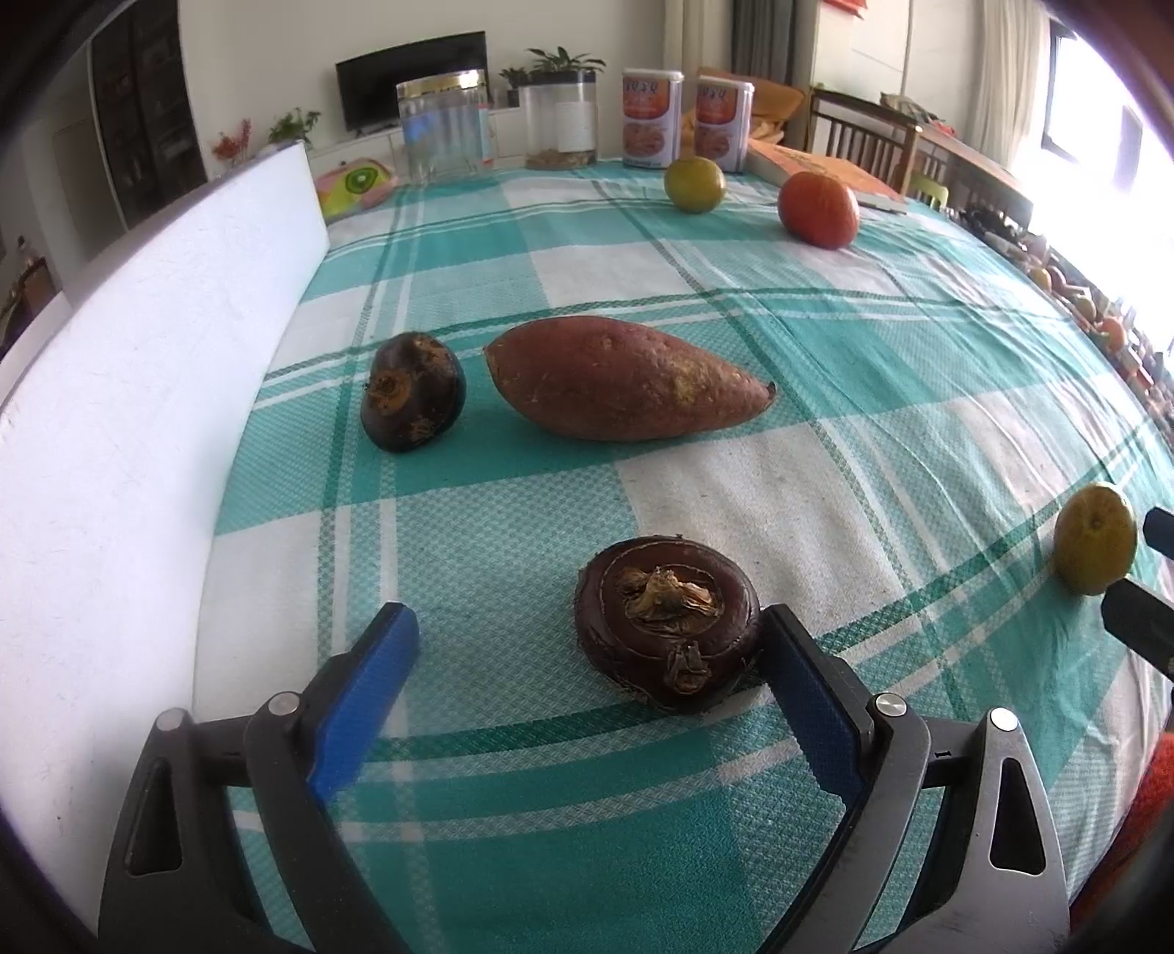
Nudging the red fruit seen at (817, 207) so it sits further from the image's vertical centre line means moving it which way, left or right? Format: JSON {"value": "right"}
Suppose a lens blur is added that grows stronger with distance from the camera. Which of the sweet potato or the red fruit seen at (817, 207) would be less blurred? Format: JSON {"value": "the sweet potato"}
To spot the red fruit seen at (817, 207) near the end of an edge-to-edge sweep of the photo, should the sweep begin at the right or left edge? Format: JSON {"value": "left"}
Reading the photo as a north-up map, which of the dark brown round fruit seen at (666, 617) or the sweet potato would you reach first when walking in from its northern edge? Format: JSON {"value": "the sweet potato"}
